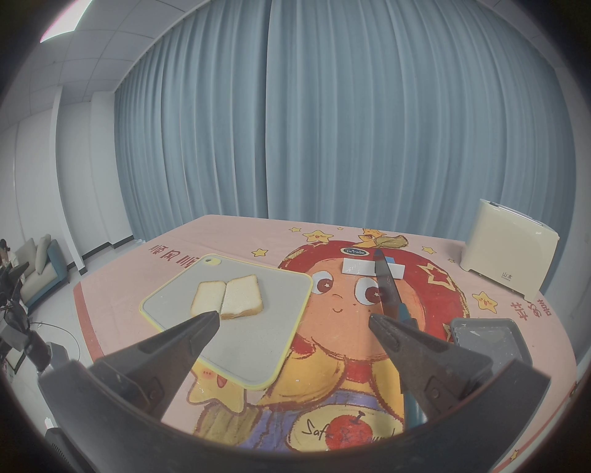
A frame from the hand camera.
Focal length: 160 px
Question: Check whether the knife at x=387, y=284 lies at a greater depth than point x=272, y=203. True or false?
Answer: False

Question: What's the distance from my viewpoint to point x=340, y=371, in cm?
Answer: 13 cm

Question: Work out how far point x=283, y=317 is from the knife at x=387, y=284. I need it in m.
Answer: 0.15 m

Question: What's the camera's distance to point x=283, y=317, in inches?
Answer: 8 in

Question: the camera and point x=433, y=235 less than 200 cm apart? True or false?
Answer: True

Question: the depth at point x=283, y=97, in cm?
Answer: 79 cm

